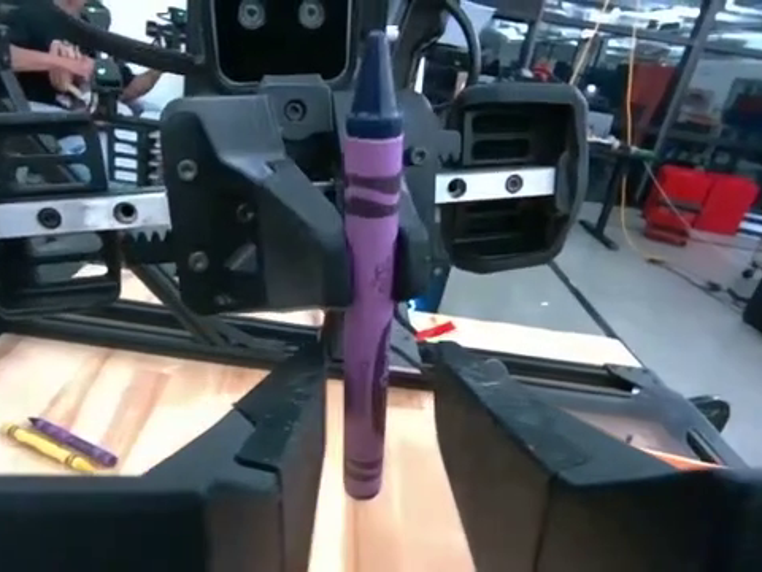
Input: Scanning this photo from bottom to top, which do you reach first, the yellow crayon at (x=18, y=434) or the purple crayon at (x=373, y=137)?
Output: The yellow crayon
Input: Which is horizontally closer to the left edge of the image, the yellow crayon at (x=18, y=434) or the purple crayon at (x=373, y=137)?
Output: The yellow crayon
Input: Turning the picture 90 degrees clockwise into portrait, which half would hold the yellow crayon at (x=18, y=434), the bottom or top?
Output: Top
